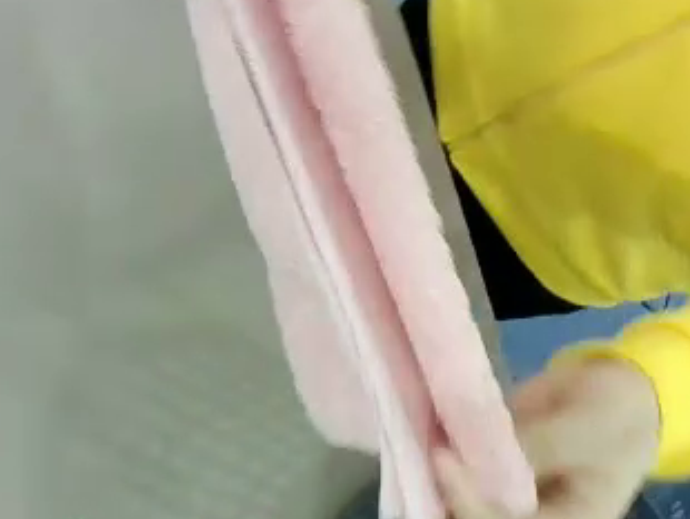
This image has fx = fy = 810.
Query: What depth does the camera see point (3,74) at?
Result: Its depth is about 57.5 cm.
Query: What depth does the camera see point (16,497) at?
Result: Its depth is about 54.1 cm.
Query: What depth does the camera see point (666,248) at?
Result: Its depth is about 59.3 cm.
Query: What depth does the camera see point (223,471) at?
Result: Its depth is about 59.7 cm.
Query: What depth does the camera see point (584,255) at?
Result: Its depth is about 68.2 cm.
Query: What depth does the camera see point (145,63) at?
Result: Its depth is about 61.5 cm.
Query: What distance separates point (566,59) from the camera?
Result: 56.7 cm or so.
